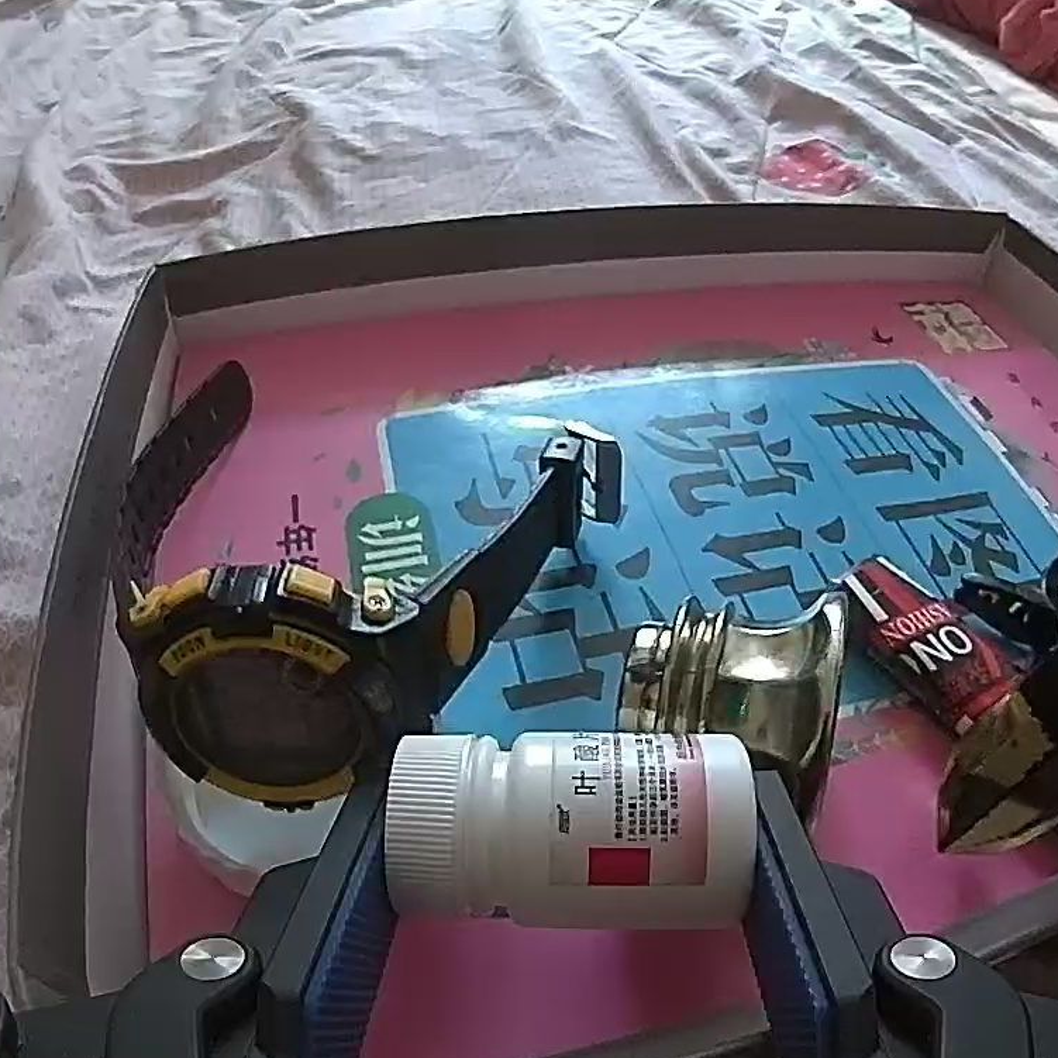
1. Which direction, left or right as seen in the image, should the white pill bottle at pixel <564, 831> be nudged to get it closer to the black-and-yellow digital watch?
A: left B: right
A
2. Is this statement true or false: the white pill bottle at pixel <564, 831> is not to the left of the black-and-yellow digital watch?
A: false B: true
B
